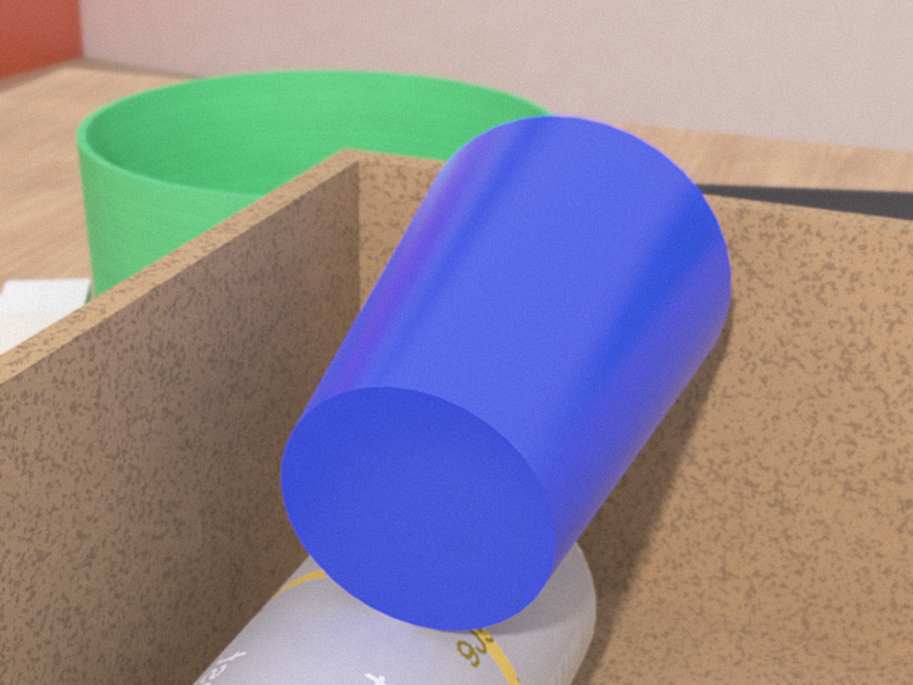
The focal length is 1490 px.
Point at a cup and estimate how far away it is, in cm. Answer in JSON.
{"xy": [505, 370], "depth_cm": 27.0}
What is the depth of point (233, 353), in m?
0.348
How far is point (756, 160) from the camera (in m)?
0.832
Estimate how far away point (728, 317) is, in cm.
37.7
